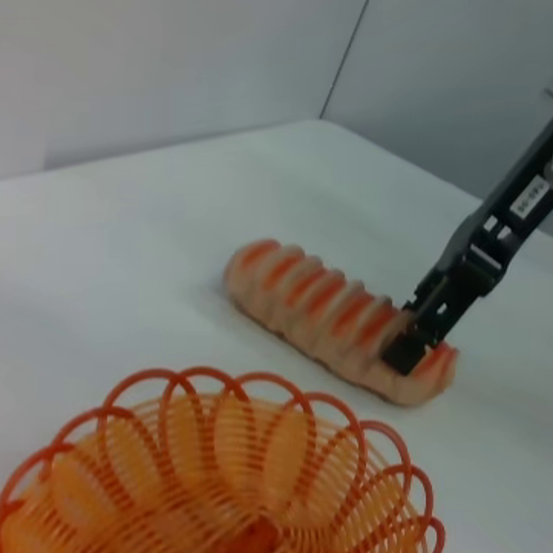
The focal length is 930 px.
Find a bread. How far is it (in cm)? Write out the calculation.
Location: (301, 299)
Edges: (234, 256), (445, 387)
Size in the image = √((445 - 234)² + (387 - 256)²) = 248 px
Physical size ≈ 13.8 cm
Depth = focal length × physical size / size in the image = 930 × 13.8 / 248 = 51.8 cm
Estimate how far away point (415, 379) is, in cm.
49.1
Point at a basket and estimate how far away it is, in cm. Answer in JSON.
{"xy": [204, 547], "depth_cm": 34.9}
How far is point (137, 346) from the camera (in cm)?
46.7
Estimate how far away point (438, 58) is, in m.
0.849
